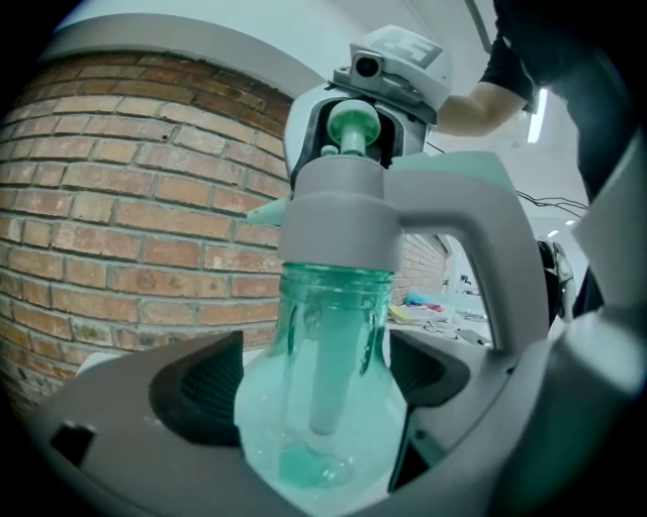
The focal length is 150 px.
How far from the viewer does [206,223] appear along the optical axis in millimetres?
250

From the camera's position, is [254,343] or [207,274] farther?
[254,343]

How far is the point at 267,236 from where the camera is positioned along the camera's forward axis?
0.335m

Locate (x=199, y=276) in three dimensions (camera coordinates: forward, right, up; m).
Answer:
(0.245, -0.233, -0.033)

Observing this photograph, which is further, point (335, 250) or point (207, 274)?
point (207, 274)

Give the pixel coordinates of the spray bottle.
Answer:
(303, 424)

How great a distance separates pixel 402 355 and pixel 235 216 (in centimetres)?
34.4

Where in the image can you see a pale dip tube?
(330, 353)

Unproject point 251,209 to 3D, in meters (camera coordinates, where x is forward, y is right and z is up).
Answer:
(0.307, -0.155, 0.107)

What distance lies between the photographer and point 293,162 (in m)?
0.090

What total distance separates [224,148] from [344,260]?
37.4 cm

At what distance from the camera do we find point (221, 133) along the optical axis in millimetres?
244

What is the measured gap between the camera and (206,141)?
0.227 meters

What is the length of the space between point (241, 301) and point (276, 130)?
0.435 metres

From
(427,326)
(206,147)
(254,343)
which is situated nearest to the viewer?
(206,147)

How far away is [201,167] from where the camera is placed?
23.1cm

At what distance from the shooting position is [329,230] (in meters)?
0.072

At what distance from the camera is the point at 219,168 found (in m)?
0.255

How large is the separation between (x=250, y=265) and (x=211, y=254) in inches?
3.20
